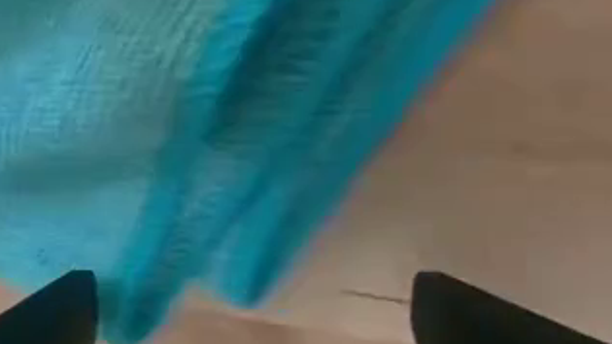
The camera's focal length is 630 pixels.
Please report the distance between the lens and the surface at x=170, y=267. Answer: The depth is 11.7 cm.
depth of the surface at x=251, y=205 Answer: Looks like 11.3 cm.
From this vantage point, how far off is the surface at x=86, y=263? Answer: Close to 11.9 cm.
